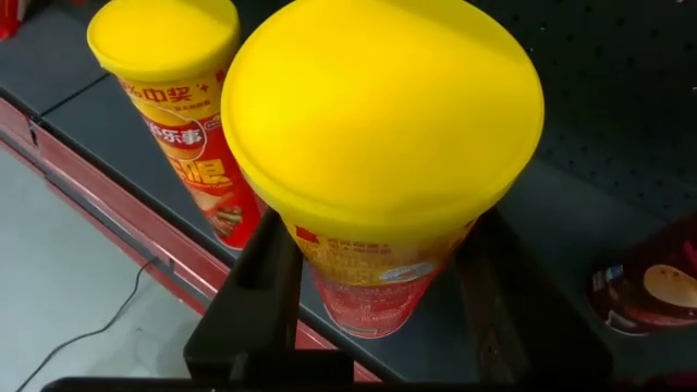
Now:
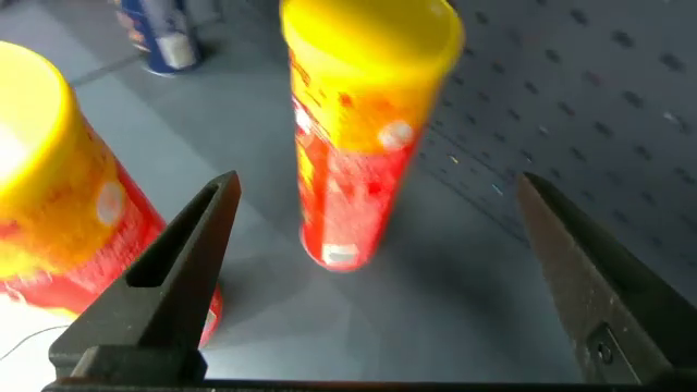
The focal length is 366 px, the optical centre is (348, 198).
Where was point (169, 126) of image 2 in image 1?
hidden
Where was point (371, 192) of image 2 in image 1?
moved
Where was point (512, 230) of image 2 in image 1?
hidden
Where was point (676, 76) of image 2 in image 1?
out of view
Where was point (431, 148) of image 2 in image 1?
hidden
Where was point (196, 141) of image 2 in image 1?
hidden
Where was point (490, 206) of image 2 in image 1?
hidden
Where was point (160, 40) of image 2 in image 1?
hidden
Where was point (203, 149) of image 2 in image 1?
hidden
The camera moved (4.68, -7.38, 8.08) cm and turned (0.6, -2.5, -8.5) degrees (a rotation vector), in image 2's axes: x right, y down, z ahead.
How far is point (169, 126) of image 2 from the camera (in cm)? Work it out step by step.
In image 1: hidden, so can't triangulate
Estimated depth ~ 38.7 cm
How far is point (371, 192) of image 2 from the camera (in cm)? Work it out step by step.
In image 1: it moved, so can't triangulate
Estimated depth ~ 21.1 cm
